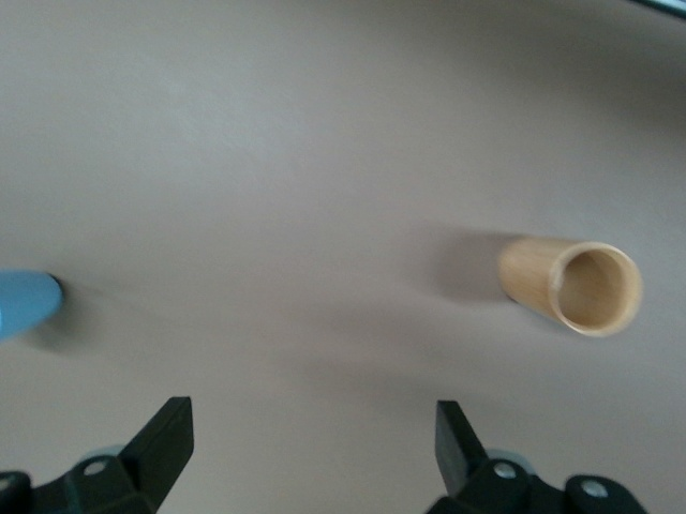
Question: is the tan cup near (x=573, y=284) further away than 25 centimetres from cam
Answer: yes

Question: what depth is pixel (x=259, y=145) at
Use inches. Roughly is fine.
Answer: 19

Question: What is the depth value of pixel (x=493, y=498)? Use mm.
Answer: 94

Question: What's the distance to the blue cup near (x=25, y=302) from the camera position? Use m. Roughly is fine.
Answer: 0.43

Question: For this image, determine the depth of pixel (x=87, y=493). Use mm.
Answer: 95

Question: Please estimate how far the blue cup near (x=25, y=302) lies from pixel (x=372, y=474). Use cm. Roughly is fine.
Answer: 44

